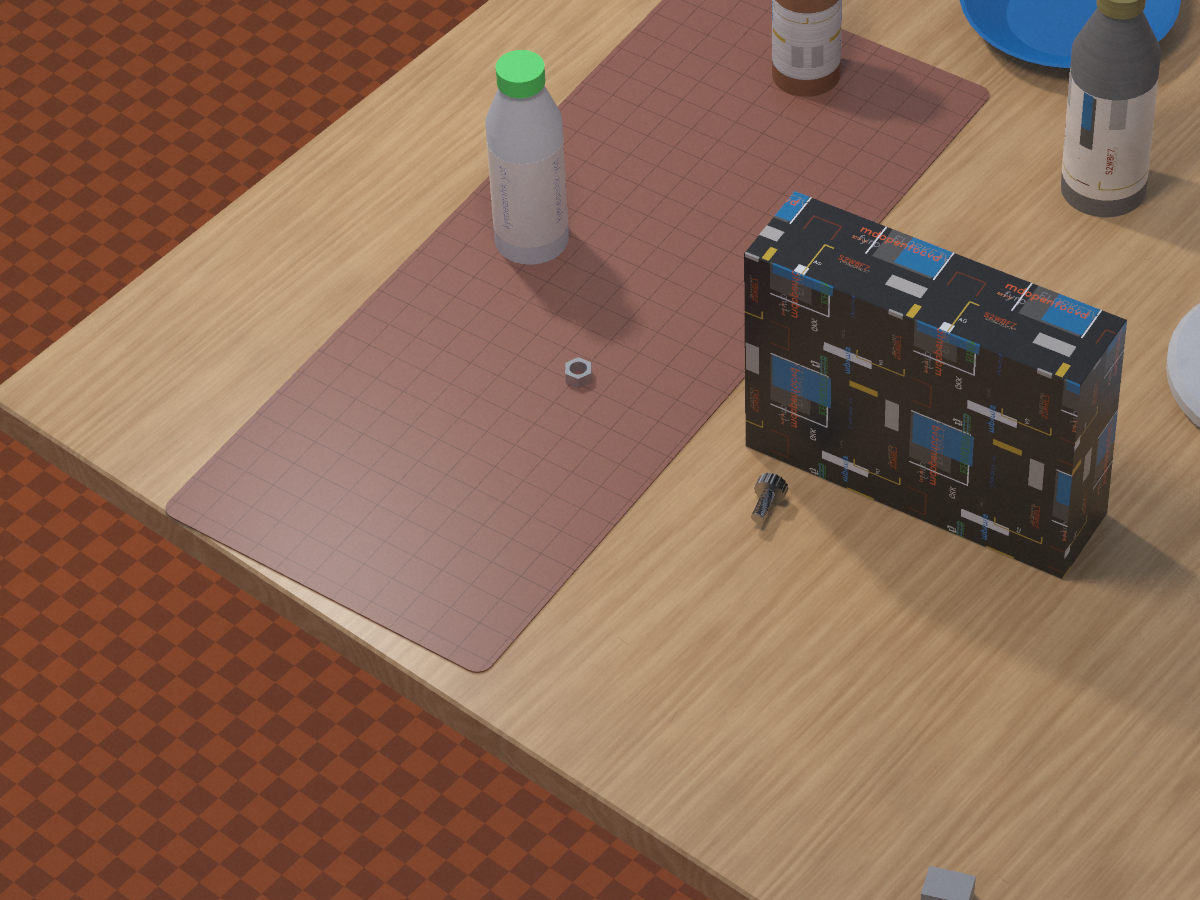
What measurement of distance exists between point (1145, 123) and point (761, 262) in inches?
13.16

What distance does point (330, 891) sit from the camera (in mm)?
3149

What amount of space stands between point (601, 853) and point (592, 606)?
107.3cm

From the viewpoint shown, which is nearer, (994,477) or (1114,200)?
(994,477)

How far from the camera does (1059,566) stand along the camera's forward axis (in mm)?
2118

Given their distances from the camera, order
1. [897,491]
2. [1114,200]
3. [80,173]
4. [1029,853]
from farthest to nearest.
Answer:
[80,173] > [1114,200] > [897,491] > [1029,853]

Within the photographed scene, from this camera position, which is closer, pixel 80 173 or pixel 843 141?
pixel 843 141

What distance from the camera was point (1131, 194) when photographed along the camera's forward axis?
231.9 centimetres

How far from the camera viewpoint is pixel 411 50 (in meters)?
3.887

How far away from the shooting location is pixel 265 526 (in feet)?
7.131

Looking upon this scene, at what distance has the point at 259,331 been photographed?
2286mm

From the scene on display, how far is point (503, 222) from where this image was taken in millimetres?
2297

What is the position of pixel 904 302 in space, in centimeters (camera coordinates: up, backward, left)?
(8.3, -205.1, -17.2)

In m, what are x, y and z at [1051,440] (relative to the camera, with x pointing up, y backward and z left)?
(0.005, -2.047, -0.255)

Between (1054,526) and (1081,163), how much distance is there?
31.0cm

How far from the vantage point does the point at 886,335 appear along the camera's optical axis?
2064mm

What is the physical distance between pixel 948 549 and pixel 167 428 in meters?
0.486
